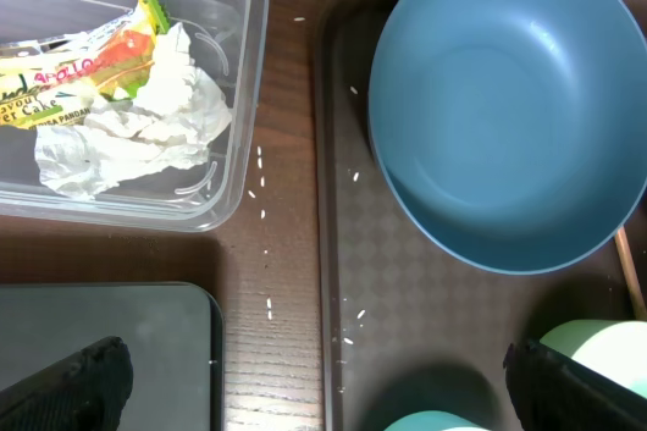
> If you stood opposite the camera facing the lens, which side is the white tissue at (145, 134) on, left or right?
right
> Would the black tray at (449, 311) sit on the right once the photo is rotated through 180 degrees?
no
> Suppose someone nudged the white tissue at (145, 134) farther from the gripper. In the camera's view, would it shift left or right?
left
